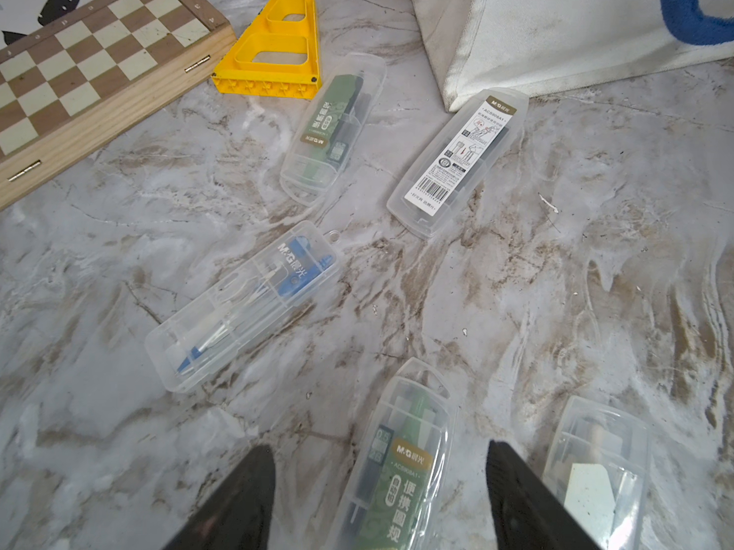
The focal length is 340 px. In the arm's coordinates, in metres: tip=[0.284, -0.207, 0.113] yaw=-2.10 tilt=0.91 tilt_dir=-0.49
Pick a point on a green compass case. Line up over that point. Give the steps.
Green compass case: pixel (402, 483)
Where the gripper would land: (390, 451)
Offset right in the picture ≈ 0.006 m
Offset up in the picture ≈ -0.014 m
Picture right, in the arm's axes = (cos(yaw), sin(yaw)) = (cos(-2.10), sin(-2.10)) = (-0.505, -0.863)
Picture up, in the arm's axes = (-sin(yaw), cos(yaw)) = (0.863, -0.505)
Move = offset right × picture right + offset up × picture up = 0.006 × (-0.505, -0.863) + (-0.014) × (0.863, -0.505) = (-0.015, 0.002) m
Goal = tip + move = (0.284, -0.207) + (-0.015, 0.002) = (0.269, -0.205) m
Distance to move = √((-0.015)² + 0.002²) = 0.015 m
Already lined up (within 0.02 m)? 0.015 < 0.02, so yes
